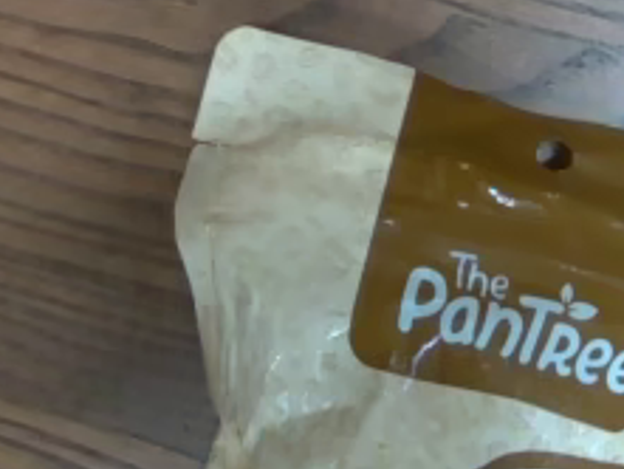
Q: What distance is there between the spot at pixel [546, 306] and the spot at pixel [80, 269] (centimetres)?
A: around 11.6 cm
Q: Is the spot at pixel [518, 399] nearer than 10 cm to the camera or not? (Y/N)
A: N
Q: Who's closer to the camera, the spot at pixel [560, 173] or the spot at pixel [80, 269]?
A: the spot at pixel [560, 173]
Q: Can you see whether the spot at pixel [190, 365] or the spot at pixel [269, 453] is farther from the camera?
A: the spot at pixel [190, 365]
